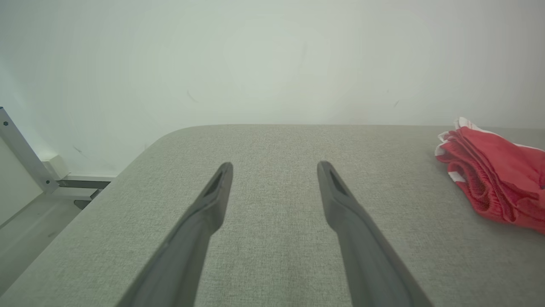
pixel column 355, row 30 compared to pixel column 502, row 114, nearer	pixel column 355, row 30
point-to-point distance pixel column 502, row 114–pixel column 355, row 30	51 cm
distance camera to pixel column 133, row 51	52 cm
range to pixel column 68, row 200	73 cm
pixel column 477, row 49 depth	49 cm
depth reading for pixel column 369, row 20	47 cm
